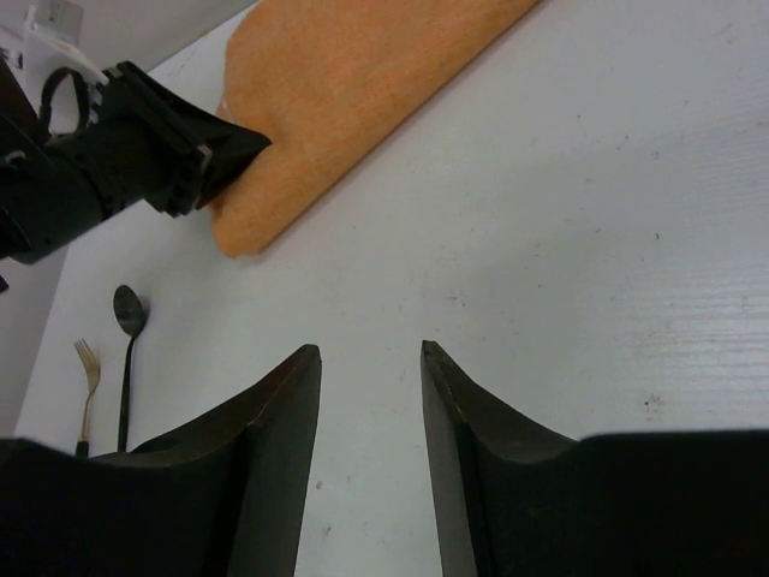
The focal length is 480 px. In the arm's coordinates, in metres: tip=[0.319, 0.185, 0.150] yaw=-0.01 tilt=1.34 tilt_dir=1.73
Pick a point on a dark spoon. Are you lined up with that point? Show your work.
Dark spoon: at (126, 319)
Spot straight below the gripper: (518, 409)
Gap right in the picture ≈ -0.382 m
Gap up in the picture ≈ 0.126 m
Picture right, in the arm's axes = (cos(yaw), sin(yaw)) = (cos(-0.01), sin(-0.01)) = (1.000, -0.010)
Picture up, in the arm's axes = (-sin(yaw), cos(yaw)) = (0.010, 1.000)
Move = gap right × picture right + gap up × picture up = -0.382 × (1.000, -0.010) + 0.126 × (0.010, 1.000) = (-0.381, 0.130) m
Goal = tip + move = (0.319, 0.185) + (-0.381, 0.130) = (-0.062, 0.315) m
Distance to move = √((-0.381)² + 0.130²) = 0.403 m
Lined up (within 0.02 m)? 0.403 ≥ 0.02, so no
